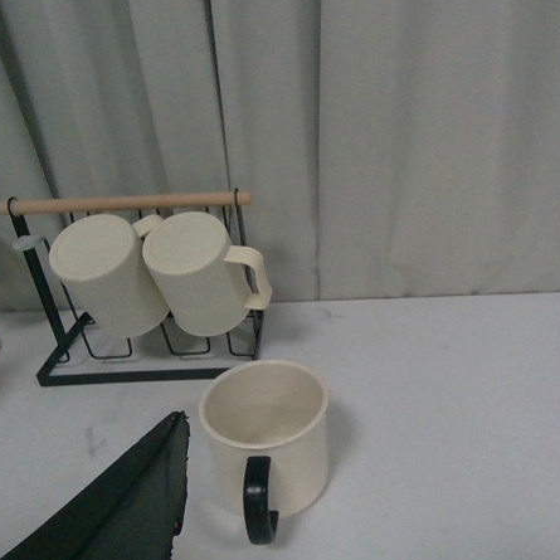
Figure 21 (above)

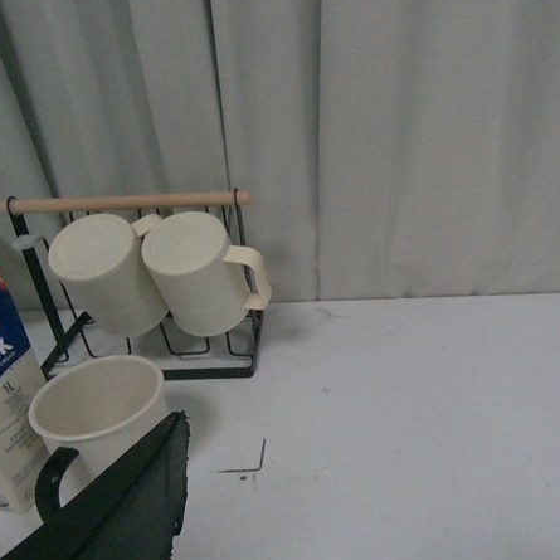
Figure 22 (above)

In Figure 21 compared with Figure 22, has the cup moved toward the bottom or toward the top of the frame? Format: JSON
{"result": "toward the bottom"}
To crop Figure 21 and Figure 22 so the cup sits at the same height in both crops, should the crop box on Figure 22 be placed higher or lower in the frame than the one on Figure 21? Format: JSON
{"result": "higher"}
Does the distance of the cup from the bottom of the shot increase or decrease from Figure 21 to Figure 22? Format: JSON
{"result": "increase"}
